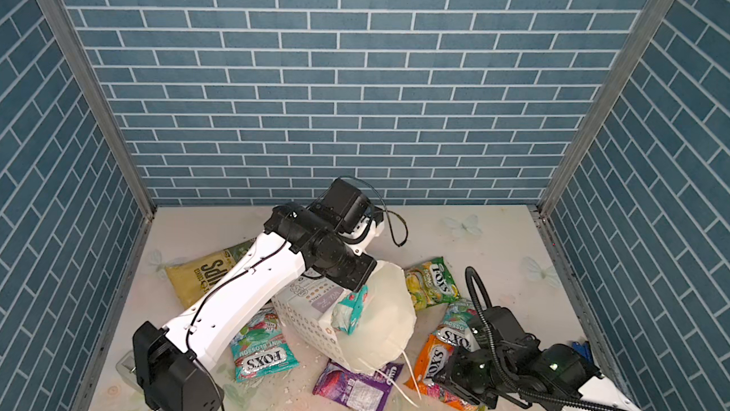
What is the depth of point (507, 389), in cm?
62.2
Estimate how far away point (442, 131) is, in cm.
107.4
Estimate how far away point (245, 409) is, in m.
0.865
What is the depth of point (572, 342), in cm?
95.2
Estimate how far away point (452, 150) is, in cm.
111.8
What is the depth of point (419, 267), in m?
1.051
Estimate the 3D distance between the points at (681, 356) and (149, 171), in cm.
131.1
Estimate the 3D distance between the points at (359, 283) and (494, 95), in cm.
62.8
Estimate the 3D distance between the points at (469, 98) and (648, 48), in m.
0.364
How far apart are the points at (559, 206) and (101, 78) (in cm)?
125.3
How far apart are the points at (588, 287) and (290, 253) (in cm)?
91.5
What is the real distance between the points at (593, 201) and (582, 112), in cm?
22.5
